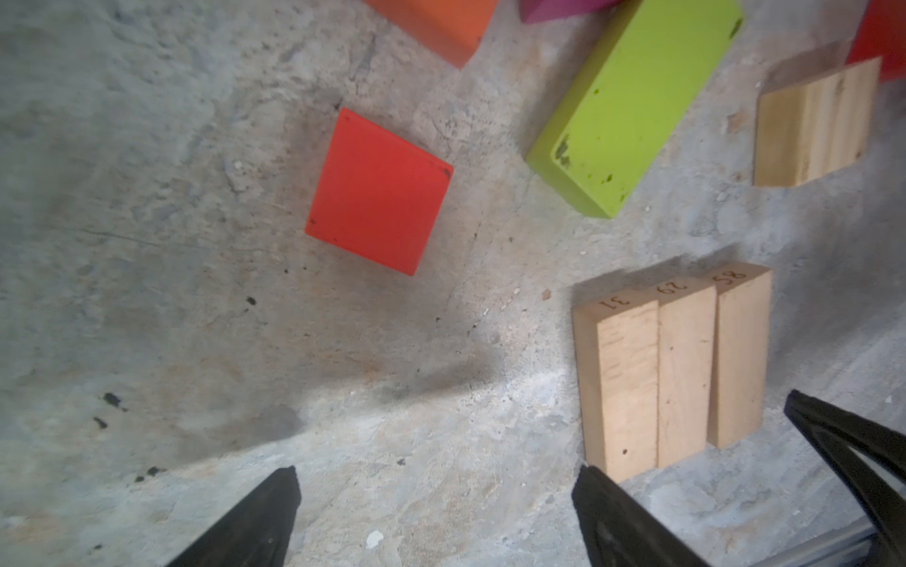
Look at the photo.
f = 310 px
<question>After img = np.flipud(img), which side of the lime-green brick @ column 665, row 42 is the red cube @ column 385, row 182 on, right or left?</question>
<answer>left</answer>
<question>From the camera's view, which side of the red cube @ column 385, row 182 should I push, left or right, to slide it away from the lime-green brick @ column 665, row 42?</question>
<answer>right</answer>
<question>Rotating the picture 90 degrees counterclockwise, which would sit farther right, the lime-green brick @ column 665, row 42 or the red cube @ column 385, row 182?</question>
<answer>the red cube</answer>
